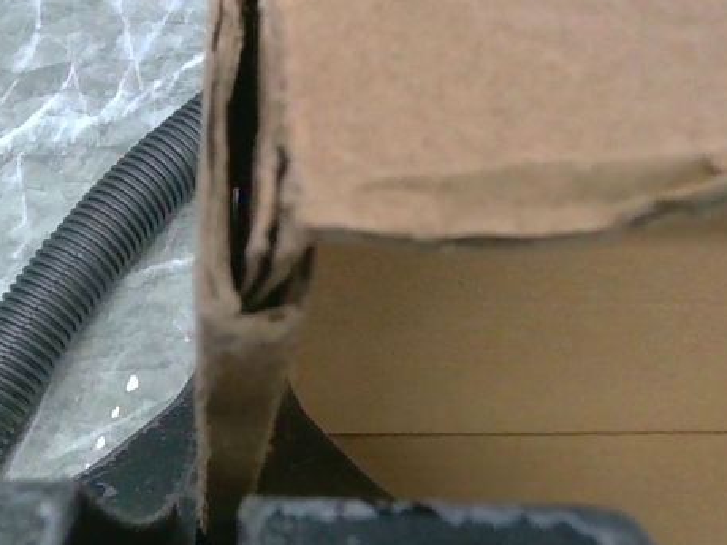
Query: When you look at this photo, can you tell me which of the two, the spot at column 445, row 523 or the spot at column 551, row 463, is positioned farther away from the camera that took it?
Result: the spot at column 551, row 463
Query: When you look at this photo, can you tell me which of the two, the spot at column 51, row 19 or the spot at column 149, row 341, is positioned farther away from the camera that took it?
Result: the spot at column 51, row 19
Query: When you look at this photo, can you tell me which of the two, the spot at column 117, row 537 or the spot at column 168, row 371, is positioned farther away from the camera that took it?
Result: the spot at column 168, row 371
